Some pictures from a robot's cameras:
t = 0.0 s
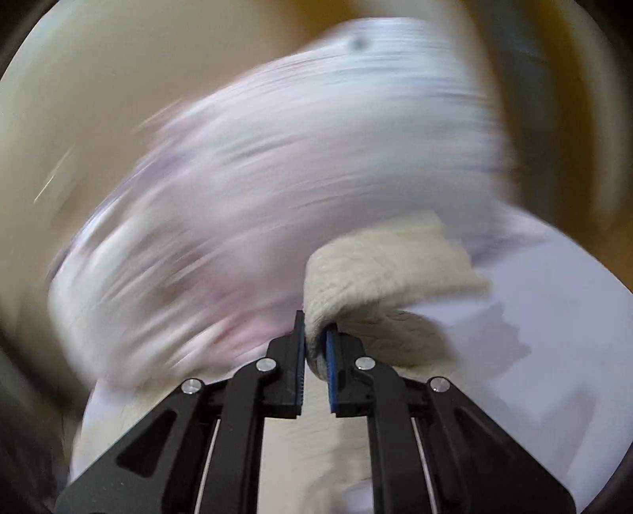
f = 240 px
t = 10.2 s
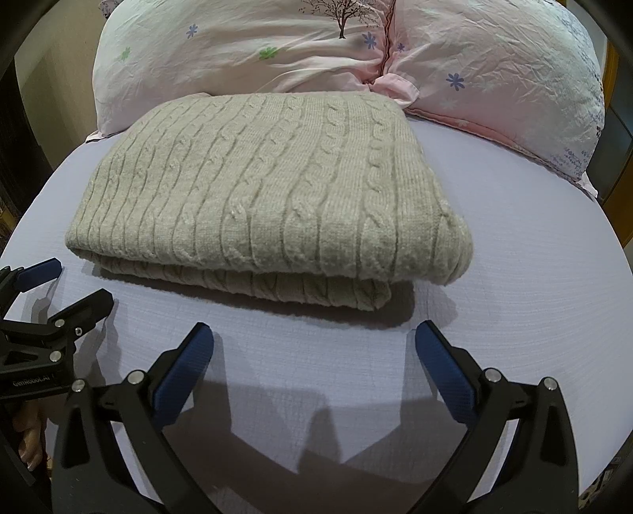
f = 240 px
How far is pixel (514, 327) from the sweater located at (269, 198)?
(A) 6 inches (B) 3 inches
A
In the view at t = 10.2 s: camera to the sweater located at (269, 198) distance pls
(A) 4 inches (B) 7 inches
A
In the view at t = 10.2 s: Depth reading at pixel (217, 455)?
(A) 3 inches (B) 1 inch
A
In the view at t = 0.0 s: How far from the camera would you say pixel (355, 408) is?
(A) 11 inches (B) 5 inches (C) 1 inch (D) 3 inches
D
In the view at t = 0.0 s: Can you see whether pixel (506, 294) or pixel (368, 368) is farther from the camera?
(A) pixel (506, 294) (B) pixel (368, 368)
A
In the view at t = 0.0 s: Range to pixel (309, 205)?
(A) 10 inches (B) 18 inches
A
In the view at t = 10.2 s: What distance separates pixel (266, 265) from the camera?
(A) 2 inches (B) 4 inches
B
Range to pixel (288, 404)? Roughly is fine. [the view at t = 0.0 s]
3 inches.
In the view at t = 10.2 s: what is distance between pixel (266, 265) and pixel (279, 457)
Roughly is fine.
3 inches.
